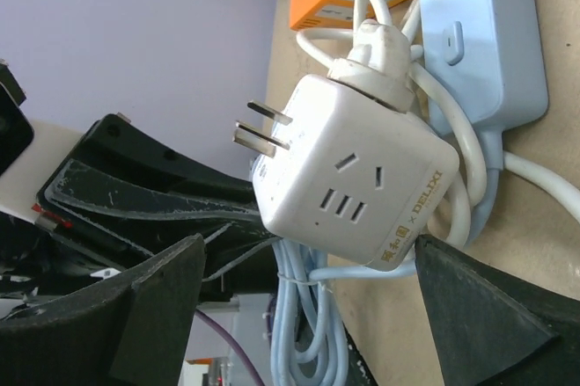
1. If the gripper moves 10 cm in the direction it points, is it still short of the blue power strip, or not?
Nope.
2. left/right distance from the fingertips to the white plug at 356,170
1.5 cm to the right.
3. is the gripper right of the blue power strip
Nope.
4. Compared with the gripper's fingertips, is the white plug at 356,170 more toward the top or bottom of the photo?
Top.
